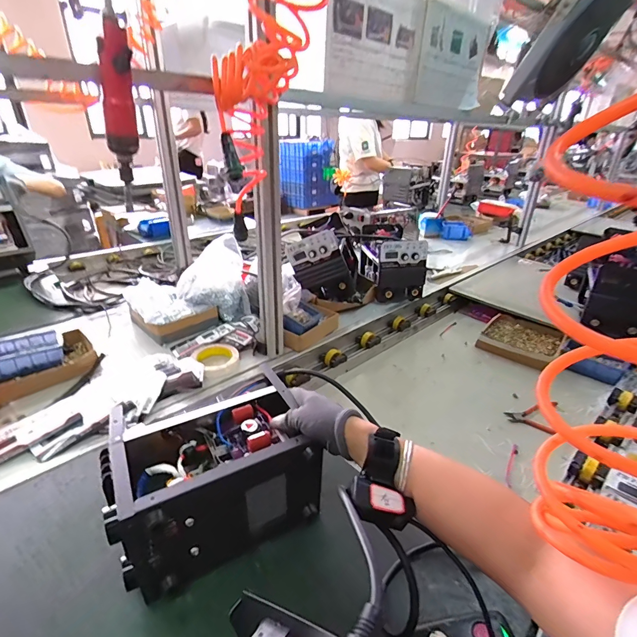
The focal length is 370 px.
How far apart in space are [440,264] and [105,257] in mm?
1573

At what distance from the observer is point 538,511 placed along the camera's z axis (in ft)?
0.917

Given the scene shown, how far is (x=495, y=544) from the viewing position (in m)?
0.324

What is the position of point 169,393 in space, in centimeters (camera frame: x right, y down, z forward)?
(-29.7, 15.0, 73.9)

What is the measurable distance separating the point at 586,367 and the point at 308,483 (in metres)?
0.925

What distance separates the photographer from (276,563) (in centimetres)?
46.6

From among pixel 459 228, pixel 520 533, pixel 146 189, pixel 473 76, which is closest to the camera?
pixel 520 533

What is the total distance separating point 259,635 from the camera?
0.861 ft

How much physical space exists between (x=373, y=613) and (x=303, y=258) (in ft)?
2.989

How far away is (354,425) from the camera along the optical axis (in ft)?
1.404

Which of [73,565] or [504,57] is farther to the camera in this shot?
[504,57]

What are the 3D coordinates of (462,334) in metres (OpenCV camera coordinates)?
(0.472, 0.054, 1.215)

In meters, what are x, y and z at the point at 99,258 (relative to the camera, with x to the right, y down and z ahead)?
(-0.936, -0.255, 1.581)

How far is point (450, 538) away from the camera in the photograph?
14.08 inches

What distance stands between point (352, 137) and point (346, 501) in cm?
249.6

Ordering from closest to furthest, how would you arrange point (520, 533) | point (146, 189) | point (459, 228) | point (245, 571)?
point (520, 533), point (245, 571), point (459, 228), point (146, 189)

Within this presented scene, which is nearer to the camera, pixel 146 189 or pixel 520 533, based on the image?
pixel 520 533

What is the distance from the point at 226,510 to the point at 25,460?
1.295 ft

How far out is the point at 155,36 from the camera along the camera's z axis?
33.62 inches

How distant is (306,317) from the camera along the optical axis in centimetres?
94.7

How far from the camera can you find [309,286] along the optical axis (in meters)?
1.120

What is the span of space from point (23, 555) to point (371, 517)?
1.493 feet

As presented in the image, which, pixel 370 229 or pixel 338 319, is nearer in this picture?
pixel 338 319
